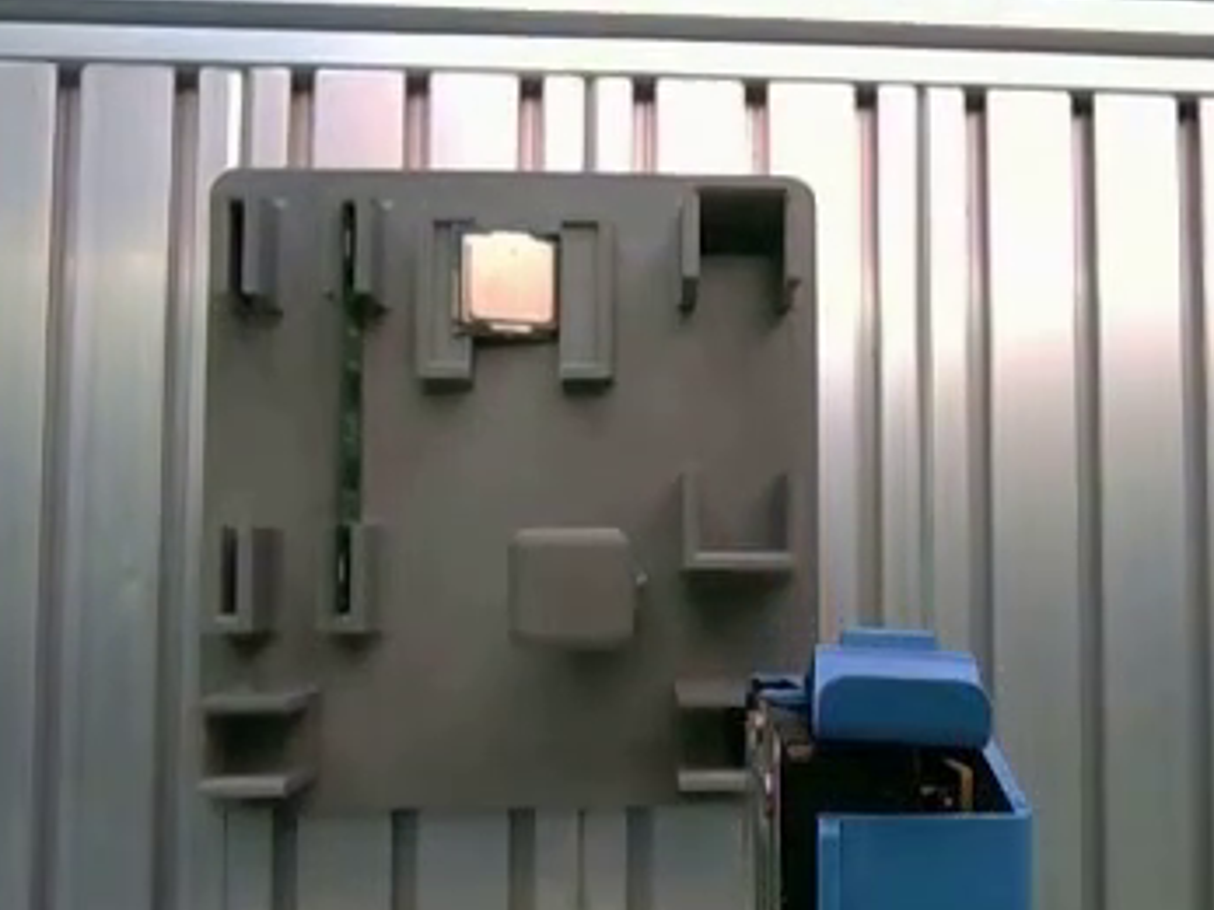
the depth at the grey holder tray at (512, 400)? Answer in cm.
46.9 cm
I'd like to know the width of the grey holder tray at (512, 400). Answer in cm.
20.4 cm
